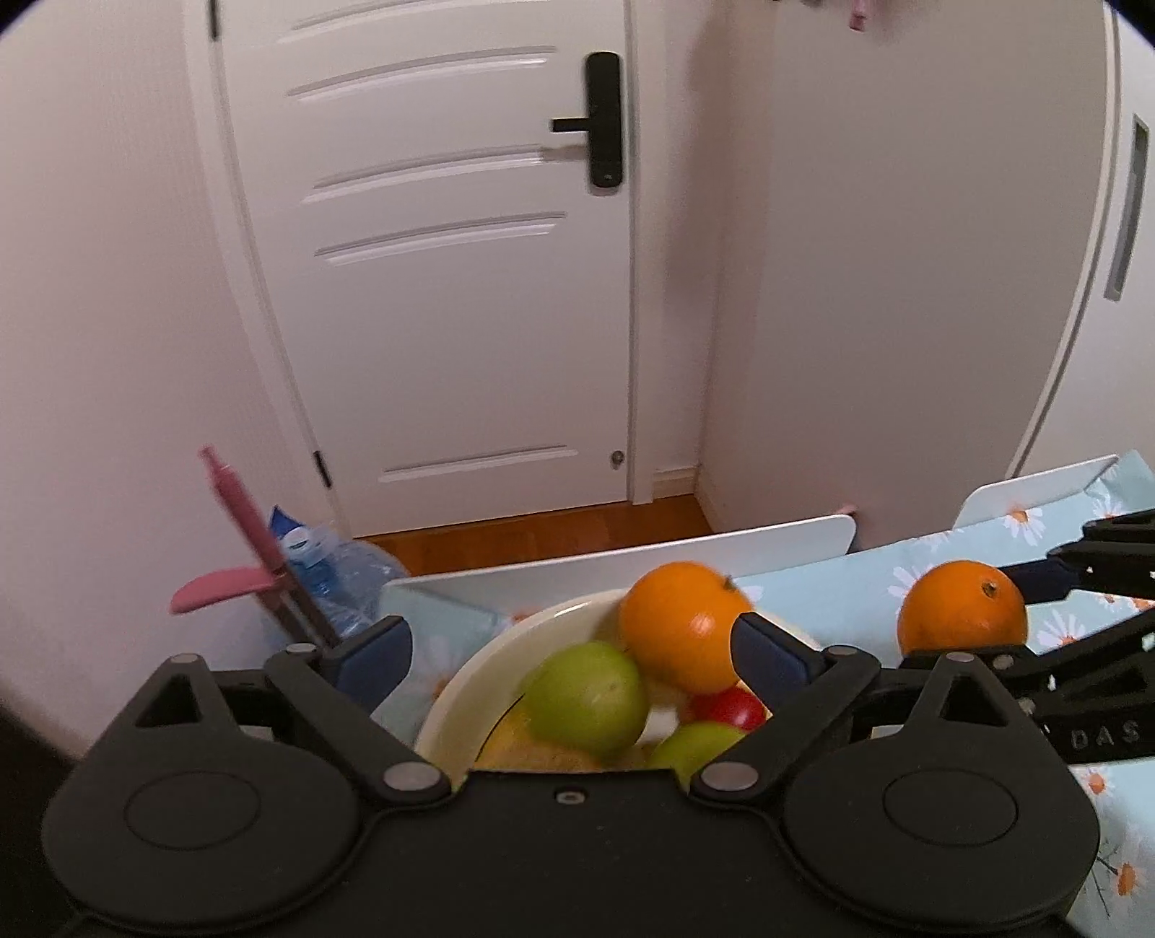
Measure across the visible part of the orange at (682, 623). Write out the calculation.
Physical size ≈ 5.3 cm
Endpoints: (671, 688), (693, 561)
Size in the image = √((693 − 671)² + (688 − 561)²) = 129 px
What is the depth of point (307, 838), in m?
0.045
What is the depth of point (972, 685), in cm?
7.3
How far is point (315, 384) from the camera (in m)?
1.066
